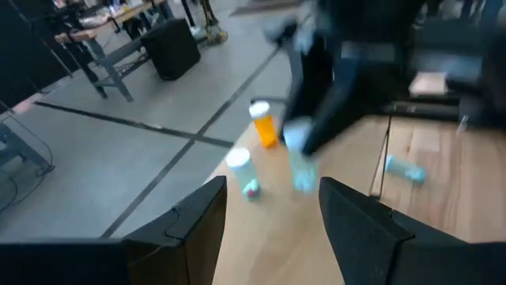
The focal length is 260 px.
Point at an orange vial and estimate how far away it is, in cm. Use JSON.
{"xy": [258, 108], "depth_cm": 33.0}
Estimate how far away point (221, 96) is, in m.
2.631
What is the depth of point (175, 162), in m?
2.015
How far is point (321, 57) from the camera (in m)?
0.198
